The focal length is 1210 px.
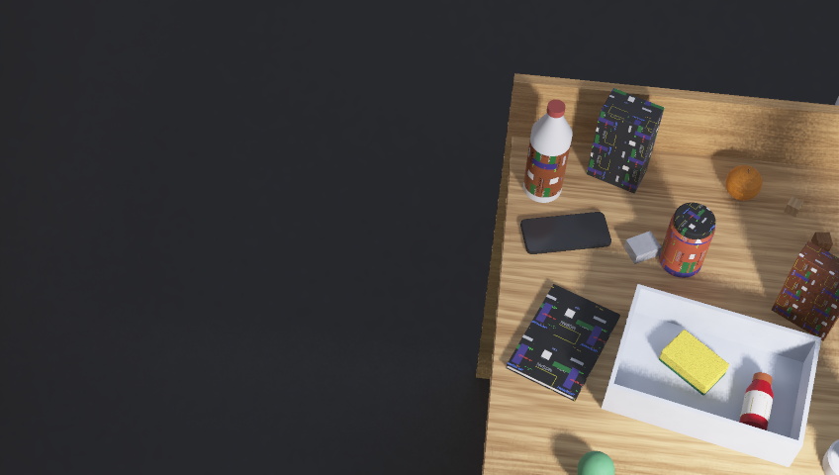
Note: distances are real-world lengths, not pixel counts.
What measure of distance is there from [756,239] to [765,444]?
424 mm

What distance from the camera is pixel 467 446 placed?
2.905 meters

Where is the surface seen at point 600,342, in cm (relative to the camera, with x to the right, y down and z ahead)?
(29.6, 17.3, 198.8)

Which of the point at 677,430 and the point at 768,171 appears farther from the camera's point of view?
the point at 768,171

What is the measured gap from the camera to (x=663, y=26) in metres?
3.743

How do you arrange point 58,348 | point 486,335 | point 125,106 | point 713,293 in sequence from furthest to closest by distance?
1. point 125,106
2. point 58,348
3. point 486,335
4. point 713,293

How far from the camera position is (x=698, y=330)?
2.013 metres

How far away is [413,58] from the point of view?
11.932 ft

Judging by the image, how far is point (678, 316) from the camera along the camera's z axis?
2.001 m

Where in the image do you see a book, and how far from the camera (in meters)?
(563, 342), 1.986 meters

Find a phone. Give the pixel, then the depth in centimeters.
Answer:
(565,233), 211.9 centimeters

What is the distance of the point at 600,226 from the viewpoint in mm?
2129

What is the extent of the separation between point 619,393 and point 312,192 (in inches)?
63.89

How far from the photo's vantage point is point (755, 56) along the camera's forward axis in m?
3.676

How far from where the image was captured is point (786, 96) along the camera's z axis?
3586 millimetres

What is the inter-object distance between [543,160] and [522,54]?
5.388ft

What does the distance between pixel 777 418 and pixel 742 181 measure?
1.442ft

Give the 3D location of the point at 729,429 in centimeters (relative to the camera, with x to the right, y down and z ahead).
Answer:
(47.4, 29.4, 185.2)

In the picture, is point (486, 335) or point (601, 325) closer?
point (601, 325)
